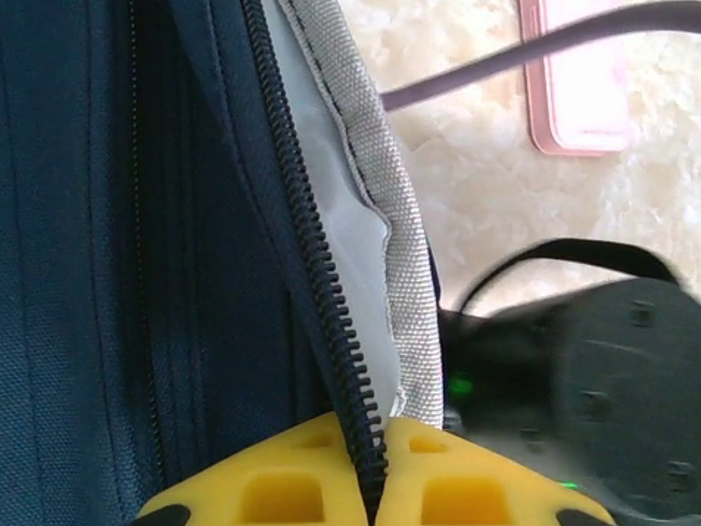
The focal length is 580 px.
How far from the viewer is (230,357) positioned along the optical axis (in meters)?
0.114

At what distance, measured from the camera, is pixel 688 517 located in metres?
0.138

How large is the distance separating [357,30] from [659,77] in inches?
12.78

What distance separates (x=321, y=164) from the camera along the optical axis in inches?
3.58

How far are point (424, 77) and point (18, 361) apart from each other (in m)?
0.365

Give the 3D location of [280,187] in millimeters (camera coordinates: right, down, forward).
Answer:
(-9, -10, 77)

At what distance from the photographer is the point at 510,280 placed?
1.467 feet

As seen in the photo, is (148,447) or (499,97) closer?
(148,447)

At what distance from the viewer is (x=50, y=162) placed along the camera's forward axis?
0.114 meters

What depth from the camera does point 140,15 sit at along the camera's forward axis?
0.377 feet

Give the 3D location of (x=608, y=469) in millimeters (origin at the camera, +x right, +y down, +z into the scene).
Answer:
(59, 47, 133)

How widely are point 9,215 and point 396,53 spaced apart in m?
0.344

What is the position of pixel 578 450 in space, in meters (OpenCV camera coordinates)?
(0.052, 0.042, 0.131)

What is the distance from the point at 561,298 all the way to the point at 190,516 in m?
0.111

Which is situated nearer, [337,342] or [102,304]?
[337,342]

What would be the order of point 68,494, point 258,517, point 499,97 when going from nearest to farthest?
point 258,517 < point 68,494 < point 499,97

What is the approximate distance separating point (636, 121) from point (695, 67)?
0.119m

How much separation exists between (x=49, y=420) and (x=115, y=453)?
1.4 cm

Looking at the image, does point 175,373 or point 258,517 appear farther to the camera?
point 175,373

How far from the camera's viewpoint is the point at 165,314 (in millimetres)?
119

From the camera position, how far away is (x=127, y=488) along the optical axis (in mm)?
113

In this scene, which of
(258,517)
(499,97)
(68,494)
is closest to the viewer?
(258,517)

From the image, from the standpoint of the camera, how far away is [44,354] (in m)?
0.112
